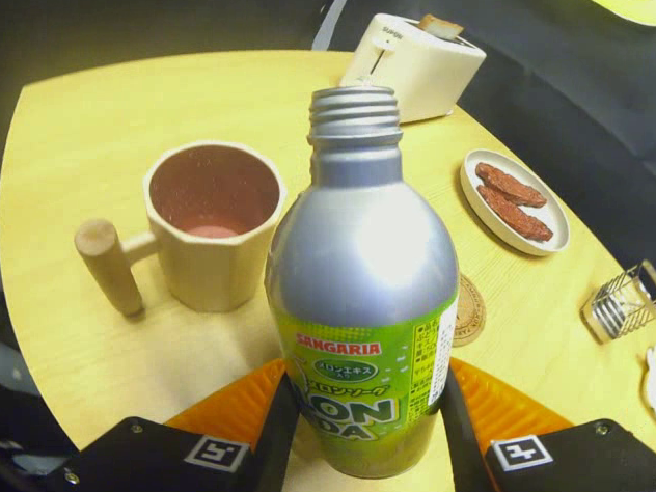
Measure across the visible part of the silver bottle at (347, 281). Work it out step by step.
Actual span ≈ 5.6 cm
Edges: (265, 278), (456, 285)
Span in pixels = √((456 - 265)² + (285 - 278)²) = 191 px
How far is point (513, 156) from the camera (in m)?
0.615
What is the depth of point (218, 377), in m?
0.206
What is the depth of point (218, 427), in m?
0.083
